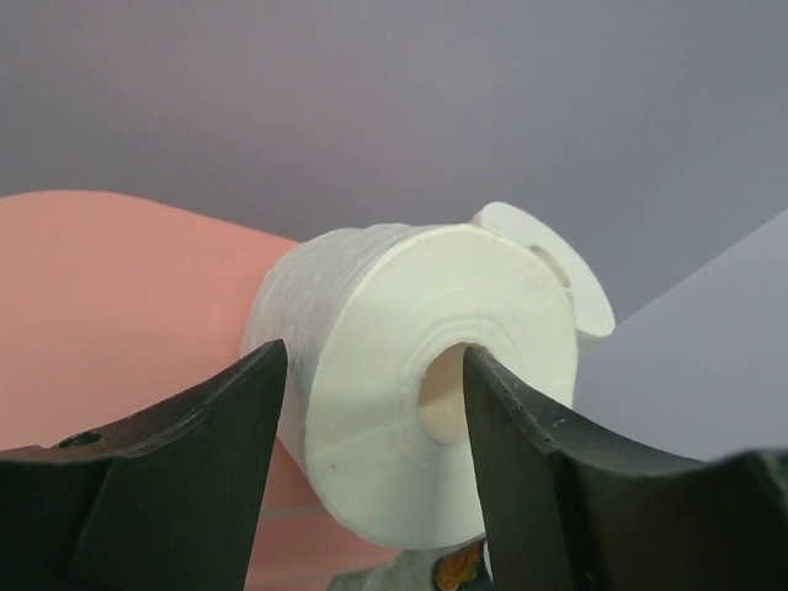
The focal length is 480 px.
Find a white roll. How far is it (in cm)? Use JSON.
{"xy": [376, 308], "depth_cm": 13.9}
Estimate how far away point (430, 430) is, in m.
0.156
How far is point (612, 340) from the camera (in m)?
0.773
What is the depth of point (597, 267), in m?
0.617
